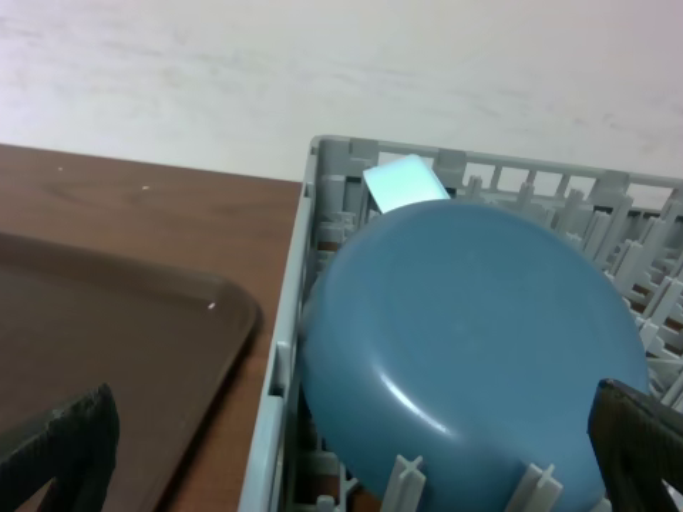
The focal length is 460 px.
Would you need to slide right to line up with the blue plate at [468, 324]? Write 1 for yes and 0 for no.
1
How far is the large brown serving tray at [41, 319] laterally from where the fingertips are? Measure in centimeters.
23.0 to the left
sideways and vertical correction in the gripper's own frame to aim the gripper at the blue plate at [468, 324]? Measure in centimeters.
5.4 to the right; 5.2 down
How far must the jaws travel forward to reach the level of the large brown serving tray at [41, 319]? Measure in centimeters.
21.0
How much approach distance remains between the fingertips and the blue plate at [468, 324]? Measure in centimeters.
11.6
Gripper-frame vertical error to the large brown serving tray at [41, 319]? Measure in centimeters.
11.1 down
